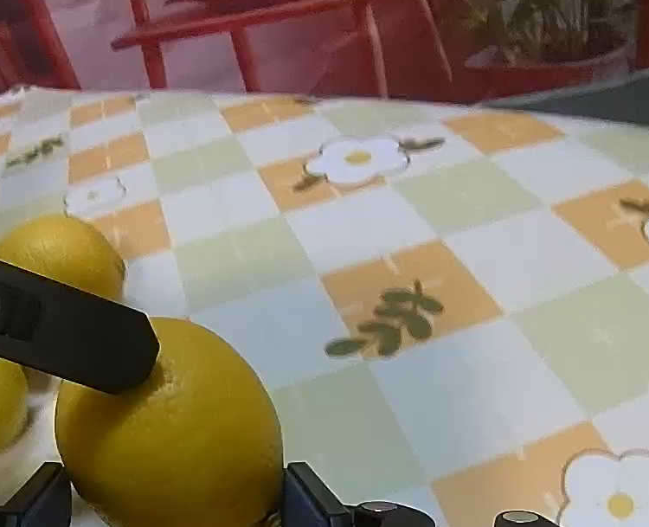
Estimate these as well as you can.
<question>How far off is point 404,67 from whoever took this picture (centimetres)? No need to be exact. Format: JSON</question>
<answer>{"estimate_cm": 94}</answer>
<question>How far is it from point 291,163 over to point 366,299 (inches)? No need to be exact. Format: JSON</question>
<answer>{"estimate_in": 5}</answer>
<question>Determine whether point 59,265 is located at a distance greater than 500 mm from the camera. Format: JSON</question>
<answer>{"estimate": false}</answer>
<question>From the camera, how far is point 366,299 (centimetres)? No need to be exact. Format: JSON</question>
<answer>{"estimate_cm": 25}</answer>
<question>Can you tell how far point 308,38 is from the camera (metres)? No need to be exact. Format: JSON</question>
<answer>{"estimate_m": 0.88}</answer>
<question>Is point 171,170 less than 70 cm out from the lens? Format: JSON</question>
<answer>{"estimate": true}</answer>
